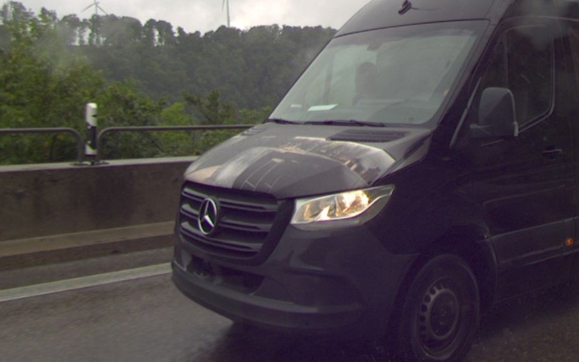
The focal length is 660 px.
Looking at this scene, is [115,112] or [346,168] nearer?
[346,168]

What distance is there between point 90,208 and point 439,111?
193 inches

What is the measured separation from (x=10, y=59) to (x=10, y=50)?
0.17m

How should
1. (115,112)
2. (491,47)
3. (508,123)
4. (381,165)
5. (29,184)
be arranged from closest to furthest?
(381,165) → (508,123) → (491,47) → (29,184) → (115,112)

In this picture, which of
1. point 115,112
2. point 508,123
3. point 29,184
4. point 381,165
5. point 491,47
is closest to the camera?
point 381,165

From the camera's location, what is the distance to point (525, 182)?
4.06 metres

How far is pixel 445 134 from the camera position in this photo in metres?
3.81

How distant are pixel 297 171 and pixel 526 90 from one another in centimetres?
190

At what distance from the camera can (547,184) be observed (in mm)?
4126

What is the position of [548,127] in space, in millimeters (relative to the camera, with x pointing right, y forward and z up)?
(1788, 4412, 348)

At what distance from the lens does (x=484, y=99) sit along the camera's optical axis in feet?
13.3

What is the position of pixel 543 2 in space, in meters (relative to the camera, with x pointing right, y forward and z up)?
(1.80, 4.44, 1.21)

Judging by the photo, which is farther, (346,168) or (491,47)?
(491,47)

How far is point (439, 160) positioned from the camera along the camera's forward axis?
375 centimetres

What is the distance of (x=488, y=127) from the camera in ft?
12.8

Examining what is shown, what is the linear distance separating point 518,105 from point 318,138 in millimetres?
1258

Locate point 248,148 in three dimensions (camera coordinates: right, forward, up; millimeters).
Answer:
(-279, 4607, 224)

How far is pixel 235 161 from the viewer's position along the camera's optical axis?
4537 millimetres

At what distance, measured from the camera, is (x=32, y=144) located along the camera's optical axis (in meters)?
14.5

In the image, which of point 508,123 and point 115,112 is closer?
point 508,123

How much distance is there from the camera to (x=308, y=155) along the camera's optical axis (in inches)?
159

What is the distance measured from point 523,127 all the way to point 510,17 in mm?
744

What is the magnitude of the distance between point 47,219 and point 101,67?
9.50 m
